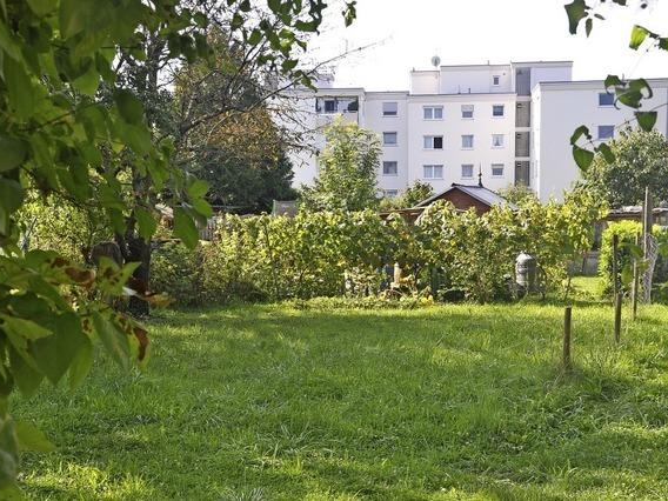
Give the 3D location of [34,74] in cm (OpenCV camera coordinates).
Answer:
(-32, -19, 81)

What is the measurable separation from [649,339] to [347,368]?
3234 mm

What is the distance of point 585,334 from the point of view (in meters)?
7.91

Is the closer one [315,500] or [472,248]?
[315,500]

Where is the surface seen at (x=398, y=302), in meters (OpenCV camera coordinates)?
(0.97, 0.79, 11.50)

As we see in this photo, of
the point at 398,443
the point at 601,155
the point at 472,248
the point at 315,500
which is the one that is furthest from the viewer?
the point at 472,248

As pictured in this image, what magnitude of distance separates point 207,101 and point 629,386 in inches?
248

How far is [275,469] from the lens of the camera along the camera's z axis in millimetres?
3927

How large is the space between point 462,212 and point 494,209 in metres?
0.59

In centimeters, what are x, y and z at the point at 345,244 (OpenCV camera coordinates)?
(18, -11, 1236)

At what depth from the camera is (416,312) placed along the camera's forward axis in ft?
34.7

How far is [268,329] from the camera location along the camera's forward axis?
871 cm

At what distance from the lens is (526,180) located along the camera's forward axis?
4993 centimetres

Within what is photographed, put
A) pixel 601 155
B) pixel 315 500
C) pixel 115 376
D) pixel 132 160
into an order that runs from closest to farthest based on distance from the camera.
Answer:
pixel 132 160 → pixel 601 155 → pixel 315 500 → pixel 115 376

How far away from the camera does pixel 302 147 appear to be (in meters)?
11.7

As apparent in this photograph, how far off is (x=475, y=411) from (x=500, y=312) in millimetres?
5522

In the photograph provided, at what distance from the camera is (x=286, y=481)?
3.76 meters

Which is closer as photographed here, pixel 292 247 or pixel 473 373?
pixel 473 373

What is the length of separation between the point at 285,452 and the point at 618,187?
34.2 meters

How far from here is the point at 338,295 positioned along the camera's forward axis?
12.3 m

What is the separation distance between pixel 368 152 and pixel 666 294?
1181 inches

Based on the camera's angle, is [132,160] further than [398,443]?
No

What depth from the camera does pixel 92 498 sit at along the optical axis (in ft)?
11.4
